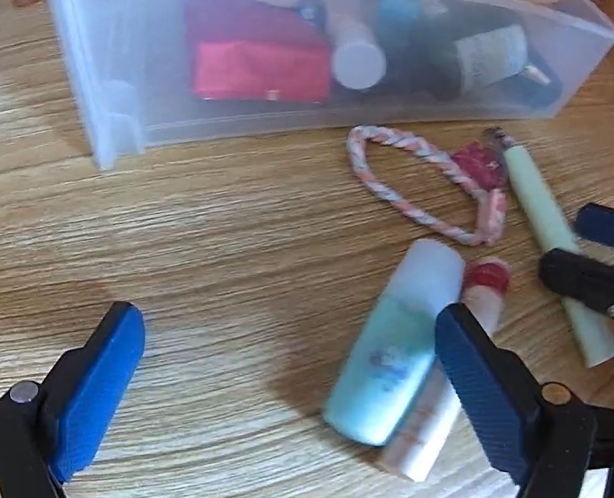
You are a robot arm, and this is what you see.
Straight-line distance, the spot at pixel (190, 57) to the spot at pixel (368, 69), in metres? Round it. 0.07m
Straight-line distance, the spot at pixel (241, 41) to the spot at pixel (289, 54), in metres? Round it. 0.02m
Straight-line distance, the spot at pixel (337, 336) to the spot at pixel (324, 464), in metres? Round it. 0.04m
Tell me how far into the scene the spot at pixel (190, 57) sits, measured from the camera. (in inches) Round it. 4in
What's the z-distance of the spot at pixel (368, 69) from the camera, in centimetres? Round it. 14cm
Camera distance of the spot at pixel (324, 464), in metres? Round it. 0.11m
